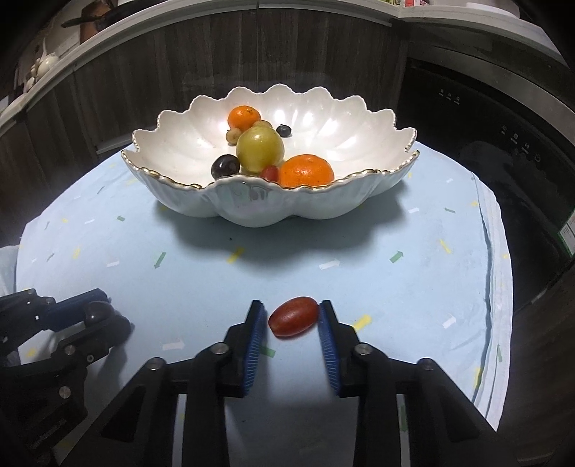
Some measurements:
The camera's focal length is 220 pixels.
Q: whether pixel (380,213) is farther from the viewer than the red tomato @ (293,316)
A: yes
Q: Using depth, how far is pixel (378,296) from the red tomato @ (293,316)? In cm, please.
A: 5.9 centimeters
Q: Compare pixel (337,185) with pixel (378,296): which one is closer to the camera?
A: pixel (337,185)
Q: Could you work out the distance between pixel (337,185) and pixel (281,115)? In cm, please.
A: 23.9 centimeters
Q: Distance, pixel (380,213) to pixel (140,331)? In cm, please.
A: 21.0 centimeters
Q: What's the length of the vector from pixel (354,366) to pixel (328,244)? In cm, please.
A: 10.2 centimeters
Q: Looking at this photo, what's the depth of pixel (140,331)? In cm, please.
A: 11.3 centimeters
